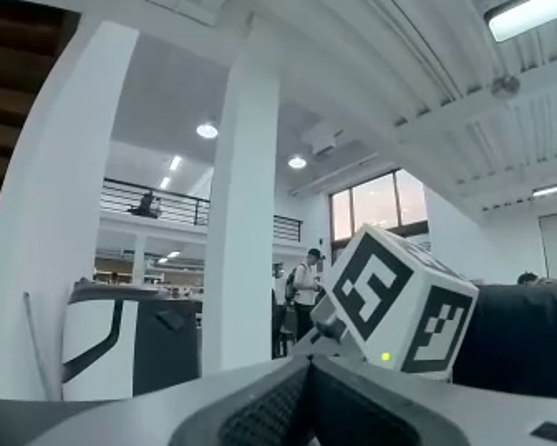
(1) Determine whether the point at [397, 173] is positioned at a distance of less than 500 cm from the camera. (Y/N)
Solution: N.
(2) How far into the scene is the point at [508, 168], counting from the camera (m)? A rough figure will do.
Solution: It's 2.68 m away.
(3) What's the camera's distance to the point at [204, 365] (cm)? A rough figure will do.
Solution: Its depth is about 101 cm.
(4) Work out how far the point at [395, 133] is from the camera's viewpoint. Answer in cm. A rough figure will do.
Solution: Somewhere near 221 cm.
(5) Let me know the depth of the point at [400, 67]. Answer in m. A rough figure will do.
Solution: Looks like 1.59 m.
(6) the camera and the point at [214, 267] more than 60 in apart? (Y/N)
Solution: N.
